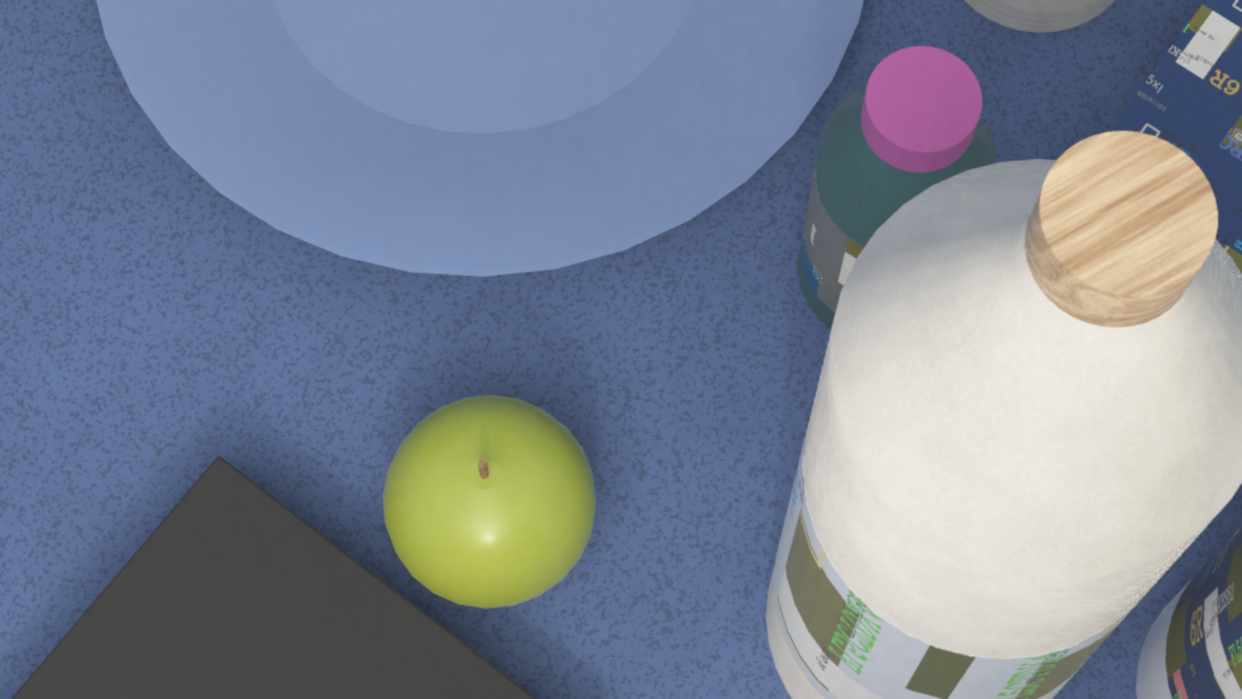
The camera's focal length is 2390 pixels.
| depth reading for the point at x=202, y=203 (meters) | 0.740 |
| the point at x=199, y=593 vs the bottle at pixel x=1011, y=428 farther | point at x=199, y=593 |
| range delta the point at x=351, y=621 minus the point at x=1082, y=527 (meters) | 0.215 |
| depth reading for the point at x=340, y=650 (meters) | 0.666 |
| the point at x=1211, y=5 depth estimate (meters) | 0.722 |
